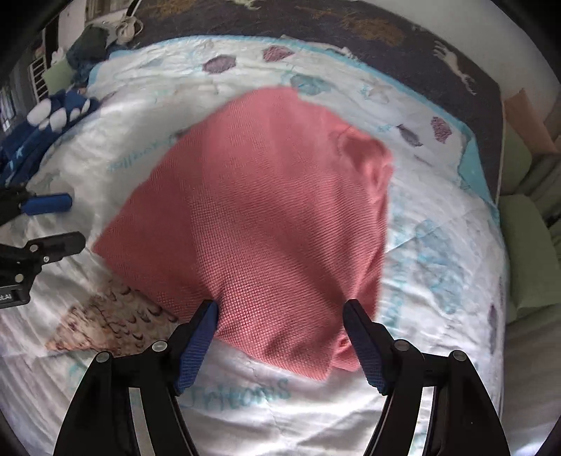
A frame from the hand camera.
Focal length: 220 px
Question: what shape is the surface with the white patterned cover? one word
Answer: Round

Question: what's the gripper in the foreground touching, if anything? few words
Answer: the pink fabric

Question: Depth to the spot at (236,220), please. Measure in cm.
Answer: 13.8 centimetres.

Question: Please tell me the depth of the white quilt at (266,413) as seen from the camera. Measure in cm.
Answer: 10.0 centimetres.

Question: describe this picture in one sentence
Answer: Black gripper fingers are at a crumpled pink cloth lying on a white patterned cover, with part of another black gripper at the left edge.

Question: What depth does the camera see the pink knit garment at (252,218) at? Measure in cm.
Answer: 14.2 centimetres.

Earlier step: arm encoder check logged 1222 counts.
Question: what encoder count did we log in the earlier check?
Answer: The earlier check logged 1222 counts.

